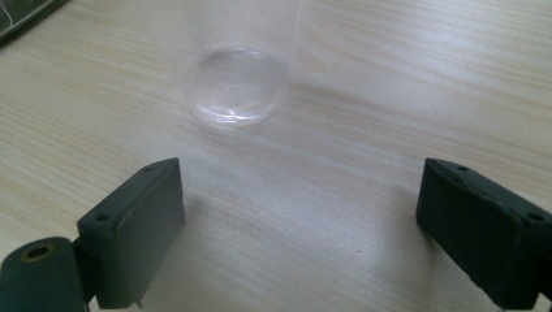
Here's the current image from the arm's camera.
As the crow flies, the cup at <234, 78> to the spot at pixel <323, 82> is 4.2 cm.
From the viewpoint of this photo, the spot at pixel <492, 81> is 13.3 cm away.
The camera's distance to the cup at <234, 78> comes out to 13.3 cm.
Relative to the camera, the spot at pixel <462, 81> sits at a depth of 13.3 cm.
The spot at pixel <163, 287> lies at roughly 9.3 cm from the camera.
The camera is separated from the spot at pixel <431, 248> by 9.8 cm.
